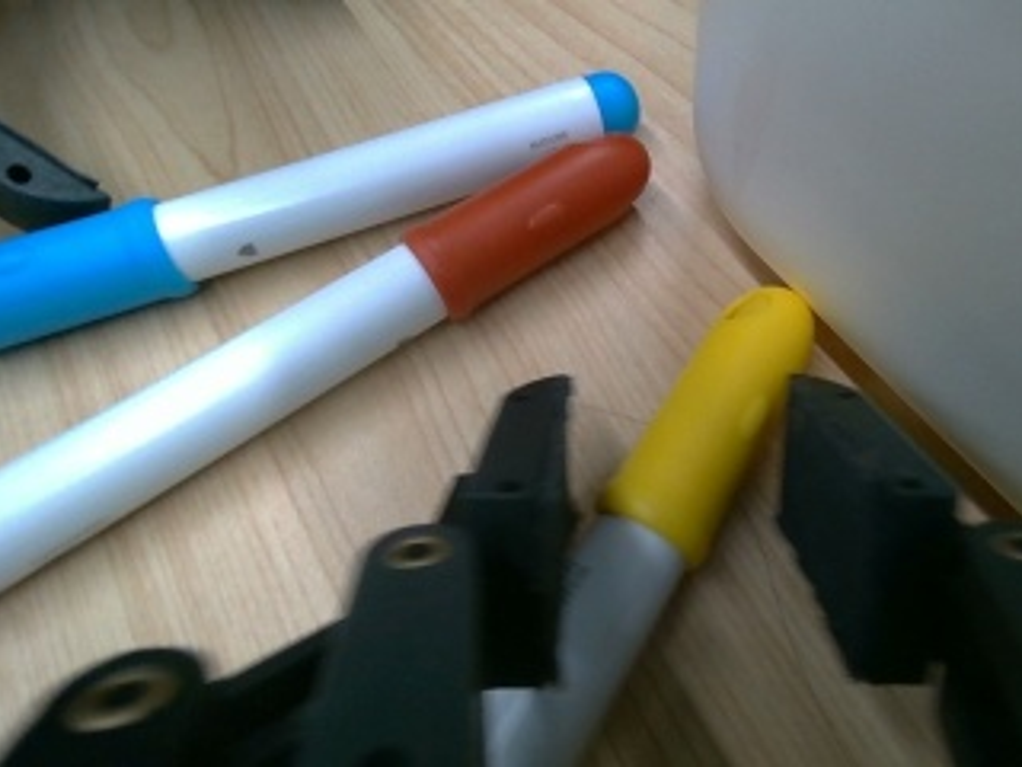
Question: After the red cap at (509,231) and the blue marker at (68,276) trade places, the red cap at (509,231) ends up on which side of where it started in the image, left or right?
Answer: left

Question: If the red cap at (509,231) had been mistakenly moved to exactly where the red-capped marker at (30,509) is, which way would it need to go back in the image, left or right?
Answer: right

